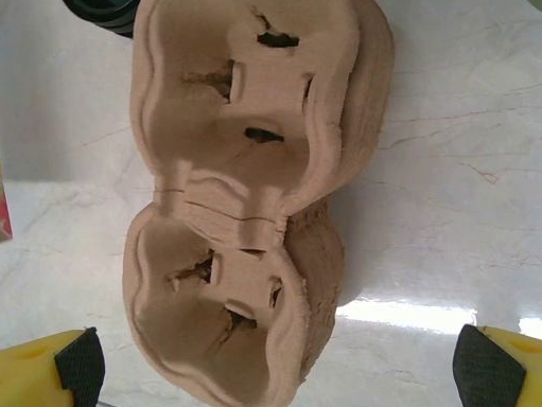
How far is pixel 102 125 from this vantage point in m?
0.345

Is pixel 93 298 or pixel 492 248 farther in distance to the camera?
pixel 93 298

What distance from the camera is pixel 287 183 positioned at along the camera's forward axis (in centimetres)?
17.8

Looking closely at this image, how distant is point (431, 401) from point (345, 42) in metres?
0.228

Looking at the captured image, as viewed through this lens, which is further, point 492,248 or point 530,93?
point 492,248

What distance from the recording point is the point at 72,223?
385 mm

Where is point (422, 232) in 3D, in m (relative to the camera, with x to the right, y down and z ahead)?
(0.089, 0.017, 0.245)

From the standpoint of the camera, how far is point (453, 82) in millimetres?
222

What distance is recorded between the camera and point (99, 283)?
15.13 inches

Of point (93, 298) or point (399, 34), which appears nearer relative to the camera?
point (399, 34)

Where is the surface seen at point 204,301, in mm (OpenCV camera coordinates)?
(-41, 60, 255)

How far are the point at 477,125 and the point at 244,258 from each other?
0.146 metres

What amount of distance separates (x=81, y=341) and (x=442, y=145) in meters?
0.207

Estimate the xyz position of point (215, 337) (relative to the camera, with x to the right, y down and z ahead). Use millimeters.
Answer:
(-31, 75, 236)

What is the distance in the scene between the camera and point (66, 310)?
0.414 metres

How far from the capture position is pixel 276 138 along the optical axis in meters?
0.211

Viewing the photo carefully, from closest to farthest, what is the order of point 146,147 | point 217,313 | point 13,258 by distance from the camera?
point 146,147 → point 217,313 → point 13,258

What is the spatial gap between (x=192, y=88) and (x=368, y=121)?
86 millimetres

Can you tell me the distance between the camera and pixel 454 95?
0.733ft

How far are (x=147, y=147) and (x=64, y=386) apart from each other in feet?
0.442

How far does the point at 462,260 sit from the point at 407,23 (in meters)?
0.136

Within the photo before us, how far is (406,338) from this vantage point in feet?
0.859

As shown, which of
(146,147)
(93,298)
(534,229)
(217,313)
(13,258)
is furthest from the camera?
(13,258)
